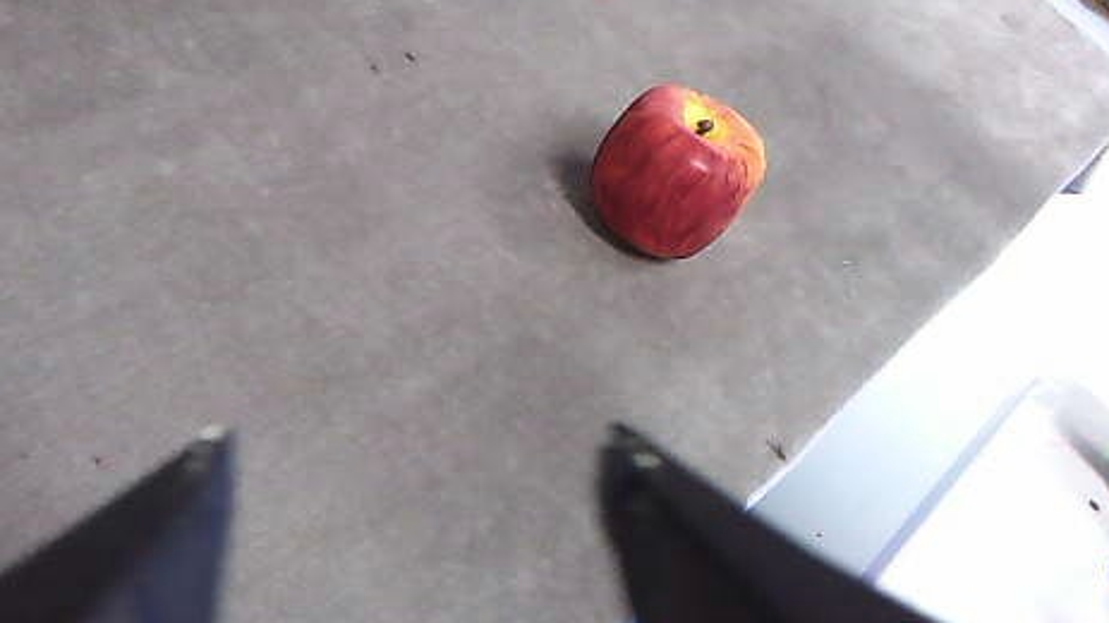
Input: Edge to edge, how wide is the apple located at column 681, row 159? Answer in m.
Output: I'd say 0.068 metres.
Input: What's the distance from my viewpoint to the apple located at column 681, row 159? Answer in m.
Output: The depth is 0.468 metres.
